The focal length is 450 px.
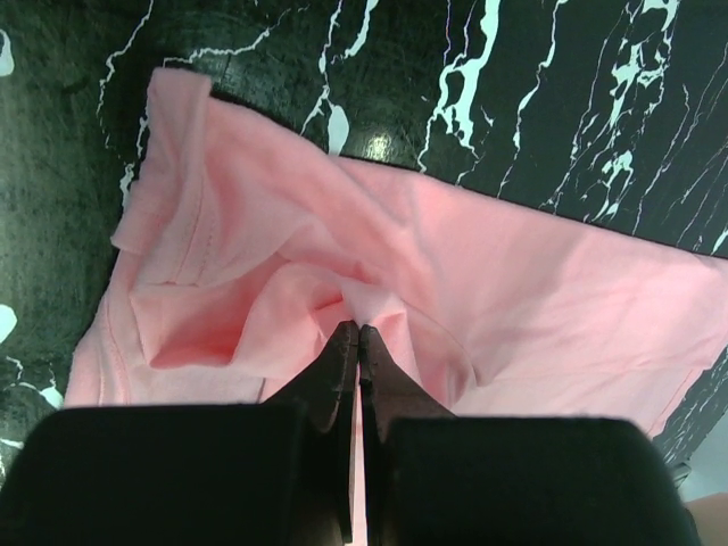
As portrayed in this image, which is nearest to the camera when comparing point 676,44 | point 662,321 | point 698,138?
point 676,44

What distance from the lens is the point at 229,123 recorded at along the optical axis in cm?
13.2

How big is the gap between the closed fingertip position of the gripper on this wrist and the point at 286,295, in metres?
0.032

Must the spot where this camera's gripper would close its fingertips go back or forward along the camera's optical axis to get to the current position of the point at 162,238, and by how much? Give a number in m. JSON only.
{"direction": "back", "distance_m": 0.019}

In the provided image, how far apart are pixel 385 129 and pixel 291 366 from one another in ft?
0.332

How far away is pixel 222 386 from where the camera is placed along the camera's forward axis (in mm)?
185

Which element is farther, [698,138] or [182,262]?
[698,138]

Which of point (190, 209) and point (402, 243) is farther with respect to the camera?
point (402, 243)

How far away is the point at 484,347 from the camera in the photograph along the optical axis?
0.264 m

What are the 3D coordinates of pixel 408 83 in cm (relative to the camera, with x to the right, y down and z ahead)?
(1.6, -7.3, 16.6)

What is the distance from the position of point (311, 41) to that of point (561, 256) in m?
0.190

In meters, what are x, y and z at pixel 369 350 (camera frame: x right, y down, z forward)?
(0.001, 0.019, 0.114)

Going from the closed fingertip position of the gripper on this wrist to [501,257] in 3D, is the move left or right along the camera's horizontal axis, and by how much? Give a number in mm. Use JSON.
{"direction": "right", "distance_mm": 74}

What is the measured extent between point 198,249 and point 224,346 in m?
0.046

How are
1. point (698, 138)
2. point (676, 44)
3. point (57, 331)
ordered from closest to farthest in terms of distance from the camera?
point (57, 331) < point (676, 44) < point (698, 138)

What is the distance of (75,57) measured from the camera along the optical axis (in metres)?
0.117

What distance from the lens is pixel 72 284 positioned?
0.143 m

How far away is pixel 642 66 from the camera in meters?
0.222

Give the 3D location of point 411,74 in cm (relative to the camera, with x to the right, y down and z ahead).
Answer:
(1.7, -7.6, 16.4)

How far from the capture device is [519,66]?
0.609 ft

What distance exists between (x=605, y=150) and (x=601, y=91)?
0.036 m

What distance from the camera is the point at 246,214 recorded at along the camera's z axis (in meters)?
0.140

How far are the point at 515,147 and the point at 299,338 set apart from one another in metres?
0.133

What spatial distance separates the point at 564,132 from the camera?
21.8cm

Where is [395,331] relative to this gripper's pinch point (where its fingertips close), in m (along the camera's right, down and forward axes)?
(0.013, 0.001, 0.020)

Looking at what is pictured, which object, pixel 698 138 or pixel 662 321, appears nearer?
pixel 698 138

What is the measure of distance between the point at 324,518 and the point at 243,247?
9.8cm
